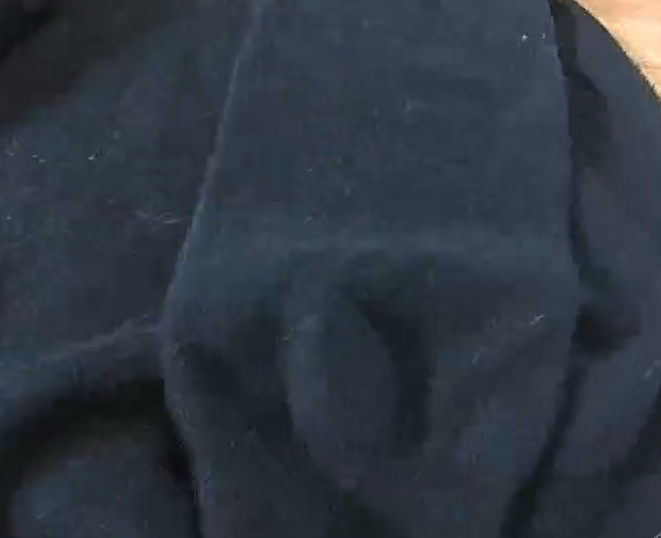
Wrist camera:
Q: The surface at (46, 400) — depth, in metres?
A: roughly 0.128m
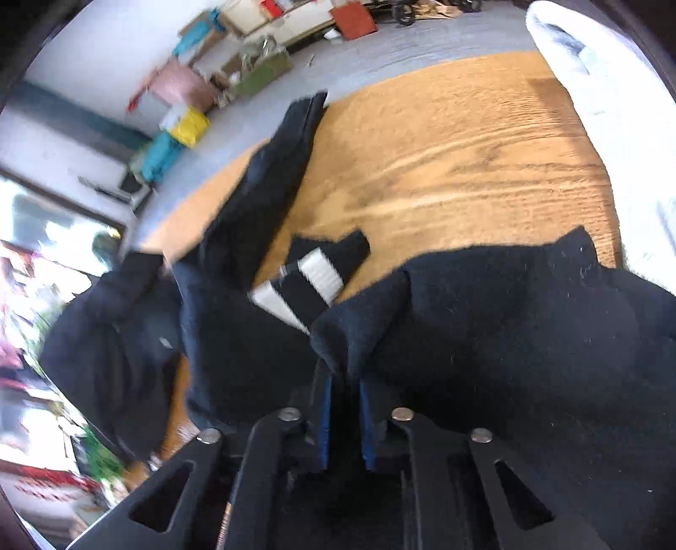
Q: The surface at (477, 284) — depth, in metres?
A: roughly 0.105m
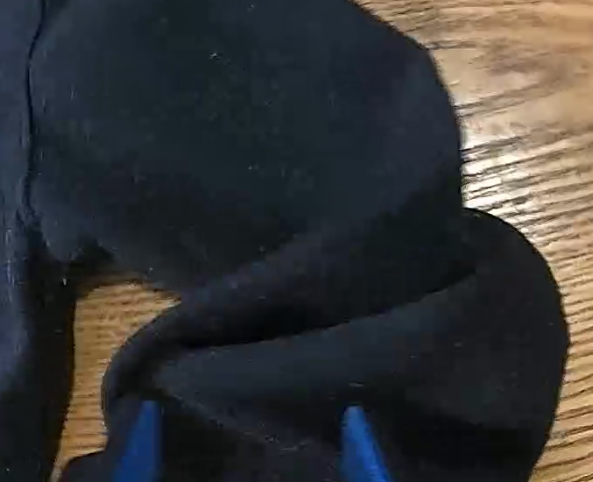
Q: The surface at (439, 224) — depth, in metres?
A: roughly 0.120m
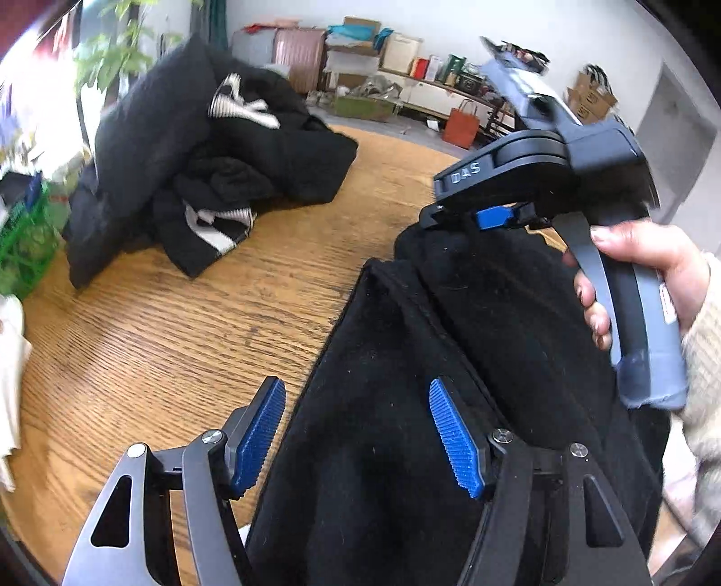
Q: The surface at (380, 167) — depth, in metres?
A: roughly 0.345m
